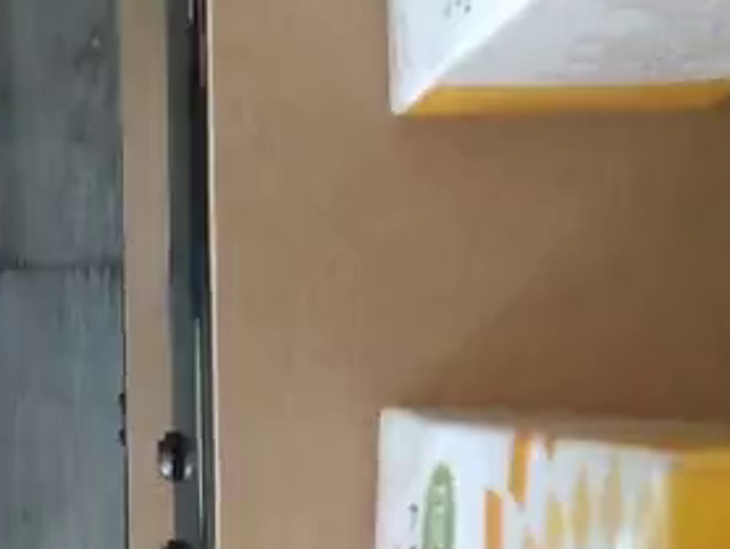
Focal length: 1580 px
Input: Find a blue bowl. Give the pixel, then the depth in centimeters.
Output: Not visible
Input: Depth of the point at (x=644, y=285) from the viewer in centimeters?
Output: Approximately 26.1 centimetres
